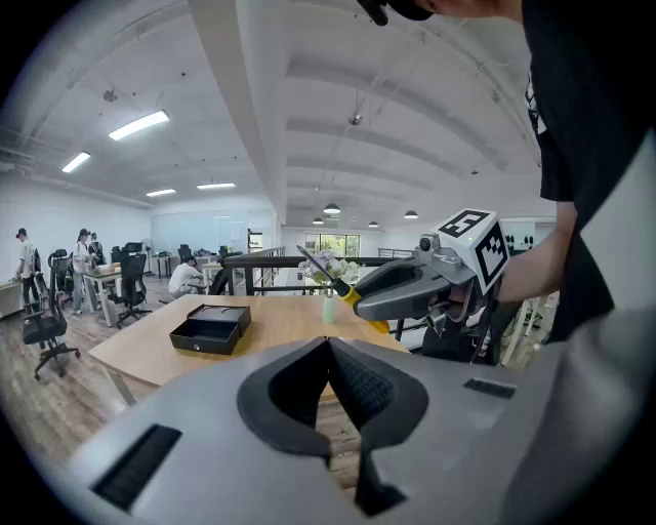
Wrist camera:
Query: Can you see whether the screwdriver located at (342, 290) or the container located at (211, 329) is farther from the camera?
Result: The container.
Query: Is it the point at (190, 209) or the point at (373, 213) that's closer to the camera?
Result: The point at (190, 209).
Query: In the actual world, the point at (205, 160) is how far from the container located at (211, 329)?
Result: Roughly 5.37 metres.
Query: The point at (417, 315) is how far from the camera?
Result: Roughly 0.14 metres.
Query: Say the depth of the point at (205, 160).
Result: Roughly 3.37 metres.
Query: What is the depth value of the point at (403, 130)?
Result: Roughly 2.70 metres.
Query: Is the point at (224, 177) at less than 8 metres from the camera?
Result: Yes.
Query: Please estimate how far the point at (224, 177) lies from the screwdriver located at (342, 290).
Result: Roughly 6.33 metres.
